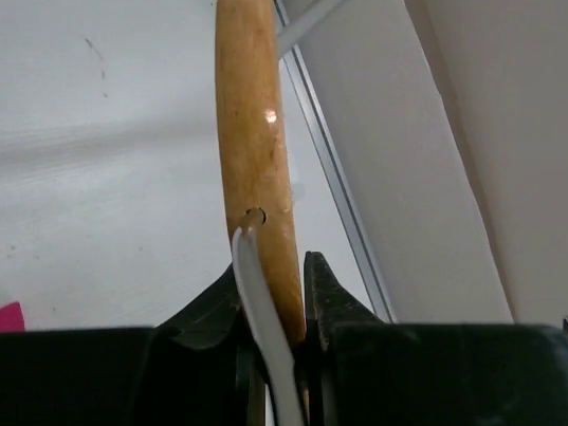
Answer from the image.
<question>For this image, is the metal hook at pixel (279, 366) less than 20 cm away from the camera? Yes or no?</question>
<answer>yes</answer>
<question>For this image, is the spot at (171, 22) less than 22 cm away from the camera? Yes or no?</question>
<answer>no</answer>
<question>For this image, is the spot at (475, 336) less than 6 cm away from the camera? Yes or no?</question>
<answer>yes</answer>
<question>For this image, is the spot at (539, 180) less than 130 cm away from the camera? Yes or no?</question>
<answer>yes</answer>
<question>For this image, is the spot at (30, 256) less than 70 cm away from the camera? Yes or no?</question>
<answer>yes</answer>
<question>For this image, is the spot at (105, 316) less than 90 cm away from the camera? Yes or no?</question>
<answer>yes</answer>
